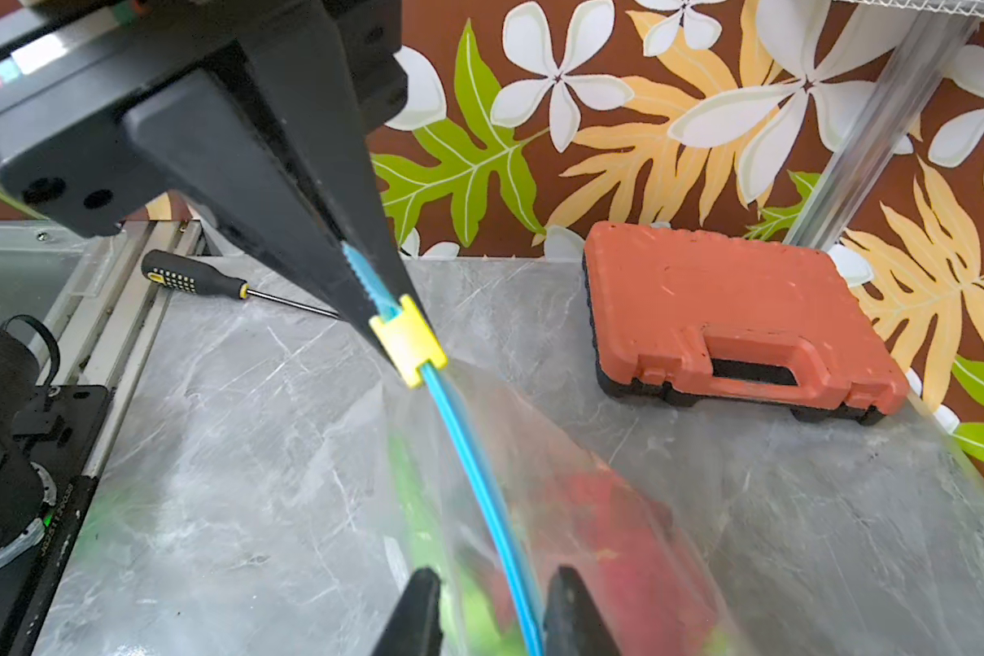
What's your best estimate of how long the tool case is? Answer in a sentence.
The object referred to as the tool case is roughly 270 millimeters long.
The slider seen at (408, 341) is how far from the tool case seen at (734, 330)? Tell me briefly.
The tool case and the slider are 441 millimeters apart.
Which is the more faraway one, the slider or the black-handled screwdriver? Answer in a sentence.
For the slider versus the black-handled screwdriver, the deeper object is the black-handled screwdriver.
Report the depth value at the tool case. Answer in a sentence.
Along the camera's viewing axis, the tool case is 494 millimeters out.
